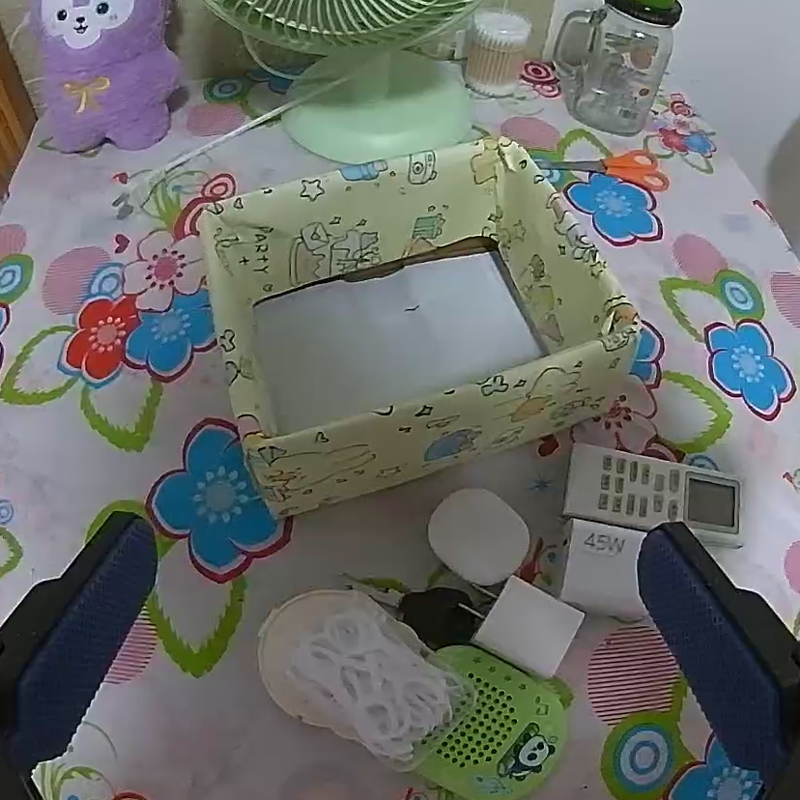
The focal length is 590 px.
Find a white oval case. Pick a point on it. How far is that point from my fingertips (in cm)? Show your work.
Where the fingertips would meet: pixel (392, 503), depth ~ 13.1 cm
White oval case: pixel (477, 535), depth ~ 30.5 cm
Forward = object depth - fingertip depth = 30.5 - 13.1 = 17.4 cm
Right of the fingertips ~ 4.5 cm
Down from the fingertips ~ 6.5 cm
Distance = sqrt(forward**2 + right**2 + down**2) = sqrt(17.4**2 + 4.5**2 + 6.5**2) = 19.1 cm
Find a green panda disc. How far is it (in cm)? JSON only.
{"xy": [485, 719], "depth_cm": 26.2}
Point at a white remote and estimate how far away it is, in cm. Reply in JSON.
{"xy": [654, 497], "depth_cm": 31.3}
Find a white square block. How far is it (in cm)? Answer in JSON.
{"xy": [528, 627], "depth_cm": 27.0}
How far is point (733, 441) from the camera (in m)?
0.354
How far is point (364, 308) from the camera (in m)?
0.389
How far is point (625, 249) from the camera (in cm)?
43.9
